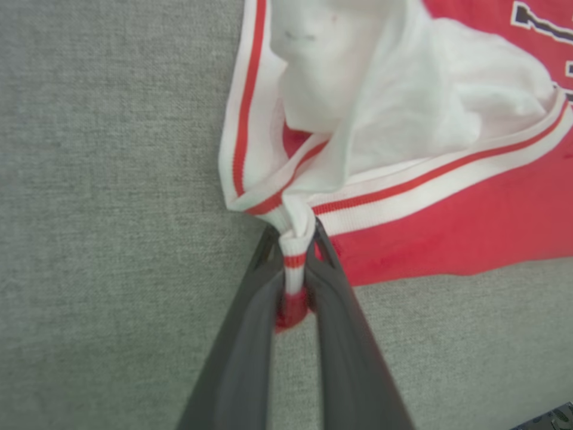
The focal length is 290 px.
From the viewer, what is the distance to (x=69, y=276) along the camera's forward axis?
93 mm

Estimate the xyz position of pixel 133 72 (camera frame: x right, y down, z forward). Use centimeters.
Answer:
(-5.1, -4.8, 9.4)

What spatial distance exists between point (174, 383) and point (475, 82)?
163 mm

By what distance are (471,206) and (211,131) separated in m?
0.115

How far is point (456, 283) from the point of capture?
5.37 inches

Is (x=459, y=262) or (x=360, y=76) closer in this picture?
(x=360, y=76)

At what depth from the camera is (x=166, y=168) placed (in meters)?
0.098

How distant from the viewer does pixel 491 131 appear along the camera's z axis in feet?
0.396

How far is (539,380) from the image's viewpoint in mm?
160

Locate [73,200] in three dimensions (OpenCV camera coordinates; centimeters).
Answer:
(-6.9, -0.5, 9.2)

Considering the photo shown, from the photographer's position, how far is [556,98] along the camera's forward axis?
11.8 centimetres

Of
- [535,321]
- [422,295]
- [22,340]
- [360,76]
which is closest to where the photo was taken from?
[360,76]

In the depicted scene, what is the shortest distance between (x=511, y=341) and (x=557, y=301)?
0.038 metres

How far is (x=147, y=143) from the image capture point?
0.096 m

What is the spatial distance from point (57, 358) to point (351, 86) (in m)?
0.124

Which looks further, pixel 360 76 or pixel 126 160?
pixel 126 160

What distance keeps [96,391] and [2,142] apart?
0.288 ft

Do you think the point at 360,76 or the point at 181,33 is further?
the point at 181,33

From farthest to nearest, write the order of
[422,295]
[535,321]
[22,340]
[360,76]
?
[535,321] → [422,295] → [22,340] → [360,76]

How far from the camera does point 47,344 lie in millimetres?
93

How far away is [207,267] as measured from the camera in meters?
0.104

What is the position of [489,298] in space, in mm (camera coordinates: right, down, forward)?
(100, 41, 143)

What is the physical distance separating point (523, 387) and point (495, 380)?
24 millimetres
